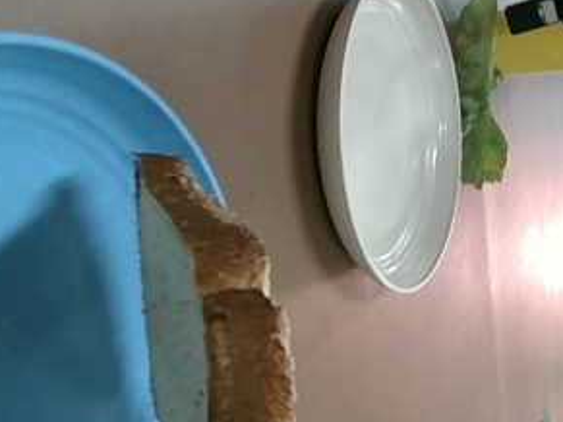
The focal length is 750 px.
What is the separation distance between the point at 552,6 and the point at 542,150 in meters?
0.377

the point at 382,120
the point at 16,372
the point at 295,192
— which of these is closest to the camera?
the point at 16,372

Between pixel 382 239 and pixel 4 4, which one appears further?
pixel 382 239

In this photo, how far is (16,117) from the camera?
0.234 metres

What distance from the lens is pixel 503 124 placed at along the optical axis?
0.780 m

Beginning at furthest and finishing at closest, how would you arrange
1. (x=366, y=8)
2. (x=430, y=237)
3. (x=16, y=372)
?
1. (x=430, y=237)
2. (x=366, y=8)
3. (x=16, y=372)

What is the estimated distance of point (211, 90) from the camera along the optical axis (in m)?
0.337

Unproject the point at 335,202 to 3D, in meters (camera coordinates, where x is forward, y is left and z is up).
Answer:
(0.416, -0.030, 0.005)

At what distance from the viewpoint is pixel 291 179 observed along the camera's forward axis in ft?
1.310

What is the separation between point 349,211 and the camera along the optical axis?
0.409m

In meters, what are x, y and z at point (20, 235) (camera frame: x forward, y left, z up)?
(0.237, 0.082, -0.008)

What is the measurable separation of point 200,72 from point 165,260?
0.168 meters

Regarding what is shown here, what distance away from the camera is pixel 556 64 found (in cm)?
66.6

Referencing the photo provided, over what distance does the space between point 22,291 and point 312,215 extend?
20.8 centimetres

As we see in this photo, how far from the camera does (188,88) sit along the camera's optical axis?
0.323m

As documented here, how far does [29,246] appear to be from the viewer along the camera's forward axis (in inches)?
9.45

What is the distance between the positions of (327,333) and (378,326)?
73 mm

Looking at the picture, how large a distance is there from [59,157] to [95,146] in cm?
1.6

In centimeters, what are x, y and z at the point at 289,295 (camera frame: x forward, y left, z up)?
(39.7, -0.4, -4.5)

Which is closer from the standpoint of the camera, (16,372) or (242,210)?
(16,372)

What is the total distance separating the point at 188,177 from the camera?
19.3 cm

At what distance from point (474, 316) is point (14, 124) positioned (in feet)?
1.780
